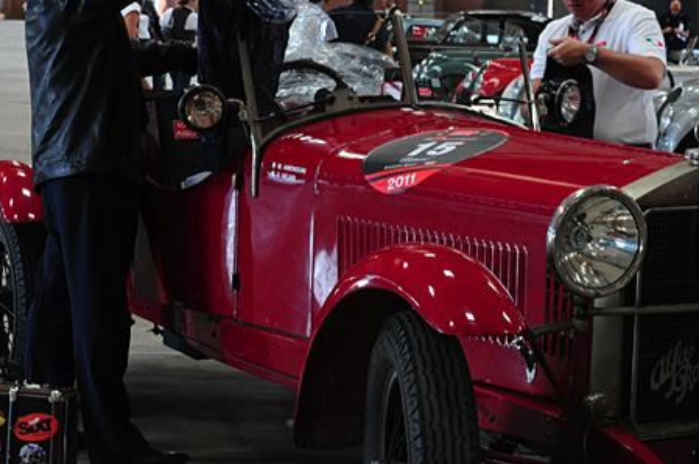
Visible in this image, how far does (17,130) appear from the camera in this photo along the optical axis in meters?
15.8

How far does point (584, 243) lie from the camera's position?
122 inches

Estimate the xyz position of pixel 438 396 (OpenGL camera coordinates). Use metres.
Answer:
(0.18, -0.34, -2.98)

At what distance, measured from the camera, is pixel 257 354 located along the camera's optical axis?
4310mm

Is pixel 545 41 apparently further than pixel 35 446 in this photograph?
Yes

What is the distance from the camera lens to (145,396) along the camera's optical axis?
17.6 feet

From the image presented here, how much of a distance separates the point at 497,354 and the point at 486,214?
0.34 m

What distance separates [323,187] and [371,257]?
0.60 meters

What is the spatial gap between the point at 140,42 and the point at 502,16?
1156 centimetres

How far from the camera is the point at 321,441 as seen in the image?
3.72 metres

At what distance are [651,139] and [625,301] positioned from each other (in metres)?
2.36

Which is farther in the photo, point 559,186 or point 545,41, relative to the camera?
point 545,41

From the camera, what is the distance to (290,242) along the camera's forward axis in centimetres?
412

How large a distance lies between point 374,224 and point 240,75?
911 millimetres

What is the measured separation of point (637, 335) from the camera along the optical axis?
323 centimetres

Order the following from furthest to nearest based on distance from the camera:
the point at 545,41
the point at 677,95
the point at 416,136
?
the point at 677,95 → the point at 545,41 → the point at 416,136

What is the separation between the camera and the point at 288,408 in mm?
5226

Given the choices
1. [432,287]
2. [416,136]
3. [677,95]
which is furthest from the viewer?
[677,95]

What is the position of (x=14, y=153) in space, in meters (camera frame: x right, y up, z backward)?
(-3.08, 0.72, -13.29)

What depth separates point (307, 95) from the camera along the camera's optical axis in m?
4.51

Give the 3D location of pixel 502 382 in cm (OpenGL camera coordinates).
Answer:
(37, -36, -345)

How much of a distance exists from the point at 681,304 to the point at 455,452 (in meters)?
0.68

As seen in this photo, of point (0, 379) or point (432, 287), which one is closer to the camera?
point (432, 287)
